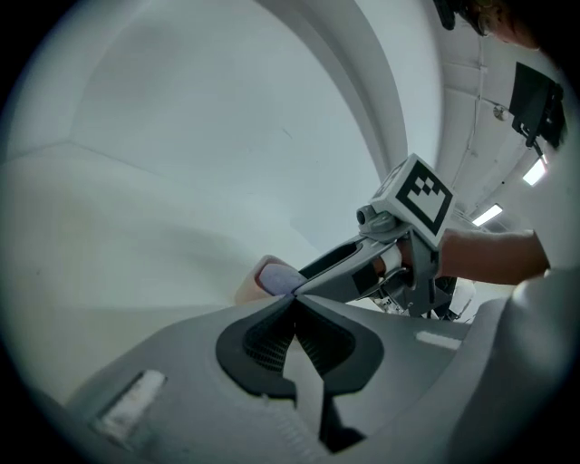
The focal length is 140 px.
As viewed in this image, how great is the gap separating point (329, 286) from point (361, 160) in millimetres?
751

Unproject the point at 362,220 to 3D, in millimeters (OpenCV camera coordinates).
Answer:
(91, -12, 162)

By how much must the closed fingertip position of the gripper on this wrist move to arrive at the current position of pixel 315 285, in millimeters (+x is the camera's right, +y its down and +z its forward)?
(13, -5, 2)

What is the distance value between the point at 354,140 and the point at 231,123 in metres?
0.531

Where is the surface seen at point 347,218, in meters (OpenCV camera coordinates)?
(0.375, -0.073, 0.872)

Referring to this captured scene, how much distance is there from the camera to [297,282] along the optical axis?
0.426 ft

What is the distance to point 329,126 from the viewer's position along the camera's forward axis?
43.2 centimetres

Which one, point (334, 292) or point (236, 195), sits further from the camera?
point (236, 195)

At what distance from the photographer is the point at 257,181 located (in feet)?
1.365

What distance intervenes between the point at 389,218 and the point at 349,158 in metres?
0.600

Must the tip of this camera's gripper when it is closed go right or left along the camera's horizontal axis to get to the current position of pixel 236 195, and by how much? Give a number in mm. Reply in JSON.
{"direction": "left", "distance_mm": 177}

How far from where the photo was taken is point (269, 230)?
1.249 ft

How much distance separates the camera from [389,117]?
0.456 metres

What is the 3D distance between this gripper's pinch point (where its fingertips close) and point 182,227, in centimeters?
19.2

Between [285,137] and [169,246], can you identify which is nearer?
[169,246]

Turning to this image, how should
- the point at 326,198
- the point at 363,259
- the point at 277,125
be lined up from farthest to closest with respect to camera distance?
the point at 326,198 > the point at 277,125 > the point at 363,259

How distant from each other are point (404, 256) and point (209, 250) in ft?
0.770

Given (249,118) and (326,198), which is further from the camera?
(326,198)

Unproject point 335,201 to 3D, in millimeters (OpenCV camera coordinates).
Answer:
(236, -149, 697)

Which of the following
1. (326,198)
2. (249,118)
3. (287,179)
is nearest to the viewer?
(249,118)

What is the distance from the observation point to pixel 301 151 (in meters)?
0.438

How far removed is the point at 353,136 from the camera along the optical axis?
0.518m

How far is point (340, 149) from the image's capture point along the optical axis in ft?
1.715

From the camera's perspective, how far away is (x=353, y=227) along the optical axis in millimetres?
1007

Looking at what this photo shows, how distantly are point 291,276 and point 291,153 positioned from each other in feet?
1.380

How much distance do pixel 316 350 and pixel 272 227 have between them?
1.196 ft

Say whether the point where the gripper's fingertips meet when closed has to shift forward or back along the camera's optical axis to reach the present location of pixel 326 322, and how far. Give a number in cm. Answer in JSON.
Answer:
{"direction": "back", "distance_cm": 4.0}
